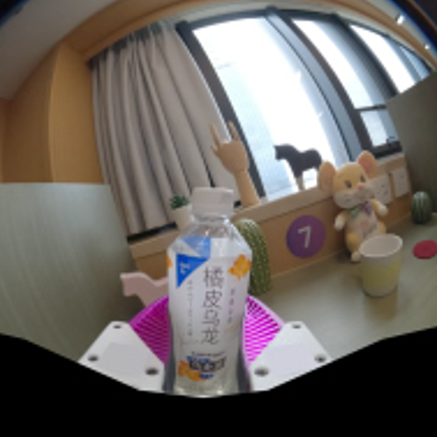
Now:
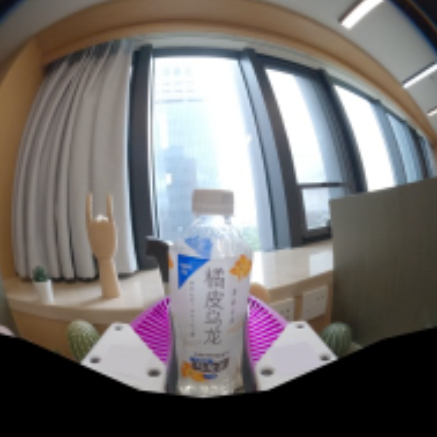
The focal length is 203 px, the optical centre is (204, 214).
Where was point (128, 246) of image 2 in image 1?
hidden
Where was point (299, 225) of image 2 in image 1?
[367, 142]
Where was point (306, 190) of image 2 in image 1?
[363, 113]
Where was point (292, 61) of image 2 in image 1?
[308, 10]
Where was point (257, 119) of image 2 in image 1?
[304, 60]
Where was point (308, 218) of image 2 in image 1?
[372, 136]
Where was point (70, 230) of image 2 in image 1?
[184, 172]
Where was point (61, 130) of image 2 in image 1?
[144, 97]
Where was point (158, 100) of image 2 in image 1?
[216, 61]
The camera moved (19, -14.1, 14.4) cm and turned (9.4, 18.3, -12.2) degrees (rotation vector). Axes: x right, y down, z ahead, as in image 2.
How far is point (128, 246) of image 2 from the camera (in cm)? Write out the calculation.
Same point in image 1: hidden, so can't triangulate
Depth ≈ 73.4 cm
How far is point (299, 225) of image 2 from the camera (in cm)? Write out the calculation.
Same point in image 1: (367, 142)
Lens distortion: too large to triangulate
Depth ≈ 101.5 cm
